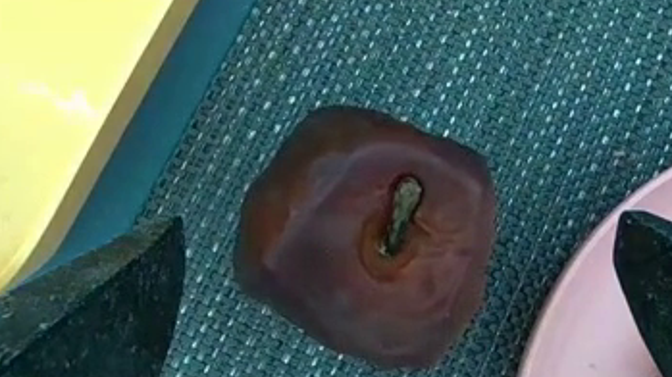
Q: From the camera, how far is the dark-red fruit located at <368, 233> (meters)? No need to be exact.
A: 0.13 m.
